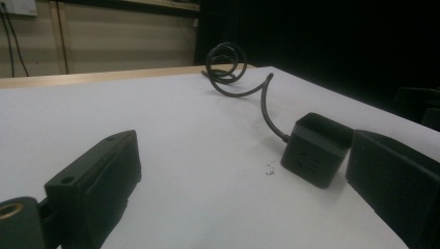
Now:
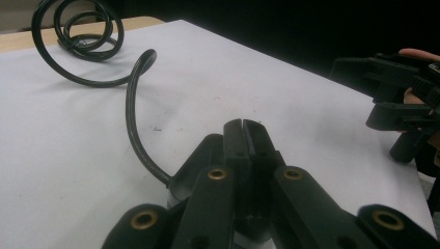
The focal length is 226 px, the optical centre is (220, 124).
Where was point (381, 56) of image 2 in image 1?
[438, 88]
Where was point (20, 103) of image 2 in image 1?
[194, 97]
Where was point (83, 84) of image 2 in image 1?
[222, 93]
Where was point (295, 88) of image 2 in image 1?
[364, 116]
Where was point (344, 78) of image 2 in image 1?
[404, 101]
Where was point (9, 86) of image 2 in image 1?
[187, 90]
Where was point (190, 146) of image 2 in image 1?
[289, 132]
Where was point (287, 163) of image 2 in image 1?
hidden
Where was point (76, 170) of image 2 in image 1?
[229, 129]
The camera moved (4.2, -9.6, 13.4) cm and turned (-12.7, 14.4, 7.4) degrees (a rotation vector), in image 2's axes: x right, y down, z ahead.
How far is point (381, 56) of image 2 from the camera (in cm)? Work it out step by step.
In image 1: (438, 88)
Lens distortion: small
With the camera's turn undone = (438, 88) rotated by (12.7, -14.4, -7.4) degrees = (350, 23)
Parallax in y = 23 - 56 = -33 px
Pixels from centre = 23 - 124 = -101 px
Depth = (focal length * move down - pixels from centre * move ahead) / parallax = (226 * (-9.6) - (-101) * 13.4) / (-33) = (-2169.6 - (-1353.4)) / (-33) = -816.2 / (-33) = 24.7 cm
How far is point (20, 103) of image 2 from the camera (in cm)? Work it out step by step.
In image 1: (194, 97)
Lens distortion: small
With the camera's turn undone = (194, 97) rotated by (12.7, -14.4, -7.4) degrees = (123, 48)
Parallax in x = 123 - 20 = 103 px
Pixels from centre = 123 - 220 = -97 px
Depth = (focal length * move right - pixels from centre * move ahead) / parallax = (226 * 4.2 - (-97) * 13.4) / 103 = (949.2 - (-1299.8)) / 103 = 2249 / 103 = 21.8 cm
